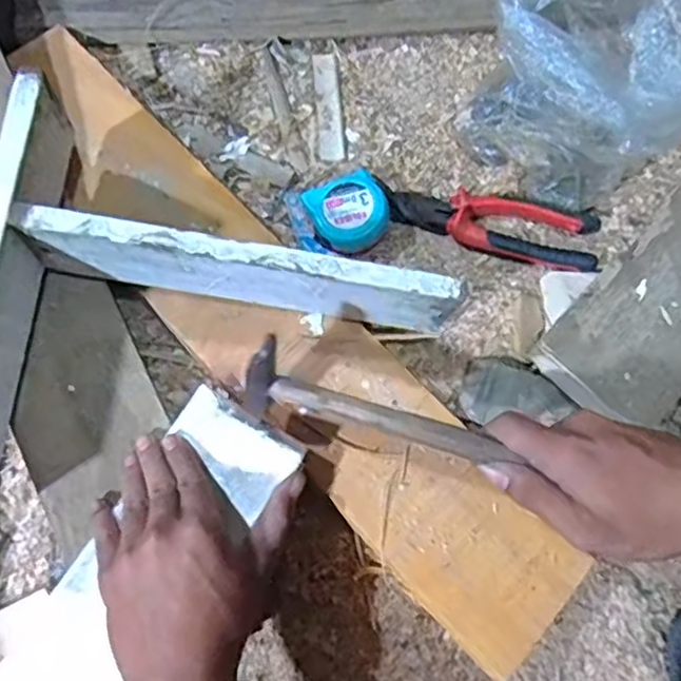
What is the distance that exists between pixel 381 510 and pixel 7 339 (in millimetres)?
256

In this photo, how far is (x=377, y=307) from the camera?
0.434 m

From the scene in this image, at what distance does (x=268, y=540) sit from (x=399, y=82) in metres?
0.404

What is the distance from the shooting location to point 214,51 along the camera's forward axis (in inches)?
22.41

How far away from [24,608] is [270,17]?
0.490 metres

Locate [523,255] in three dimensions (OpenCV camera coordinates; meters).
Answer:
(0.139, -0.064, 0.502)

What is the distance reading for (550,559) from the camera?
16.93 inches

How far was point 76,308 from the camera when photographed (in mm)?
454

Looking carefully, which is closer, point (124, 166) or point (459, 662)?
point (459, 662)

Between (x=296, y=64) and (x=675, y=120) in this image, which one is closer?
(x=675, y=120)

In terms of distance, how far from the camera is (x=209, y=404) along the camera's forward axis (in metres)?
0.443

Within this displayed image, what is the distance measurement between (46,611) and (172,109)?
399mm

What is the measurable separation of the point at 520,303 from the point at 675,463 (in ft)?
0.608

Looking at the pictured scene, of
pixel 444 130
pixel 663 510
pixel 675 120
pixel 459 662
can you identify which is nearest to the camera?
pixel 663 510

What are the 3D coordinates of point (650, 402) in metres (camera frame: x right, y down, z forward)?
(0.214, 0.042, 0.456)

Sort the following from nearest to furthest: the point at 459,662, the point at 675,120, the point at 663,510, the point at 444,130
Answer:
the point at 663,510
the point at 459,662
the point at 675,120
the point at 444,130

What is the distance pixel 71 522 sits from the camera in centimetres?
43.0

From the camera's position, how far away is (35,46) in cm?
53.4

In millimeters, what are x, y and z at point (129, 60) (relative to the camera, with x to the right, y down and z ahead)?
(-181, -239, 566)

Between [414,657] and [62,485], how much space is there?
0.264 meters

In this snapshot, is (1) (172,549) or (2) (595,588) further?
(2) (595,588)

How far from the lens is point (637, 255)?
0.493 meters

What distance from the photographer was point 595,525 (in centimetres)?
35.2
